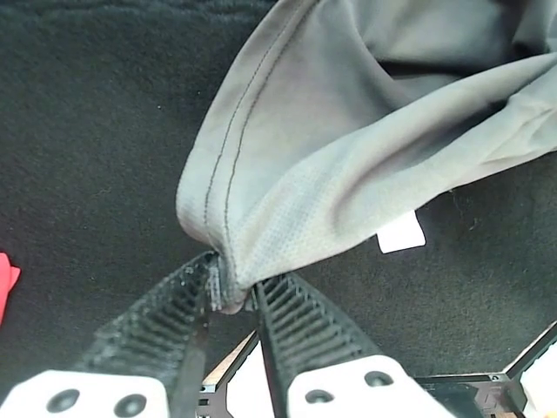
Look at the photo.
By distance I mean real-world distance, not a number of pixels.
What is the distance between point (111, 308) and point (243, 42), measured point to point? 0.180 meters
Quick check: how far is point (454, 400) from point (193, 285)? 0.227 meters
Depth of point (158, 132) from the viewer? 0.223 meters
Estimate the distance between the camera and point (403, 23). 0.189 meters
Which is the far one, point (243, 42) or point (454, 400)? point (454, 400)
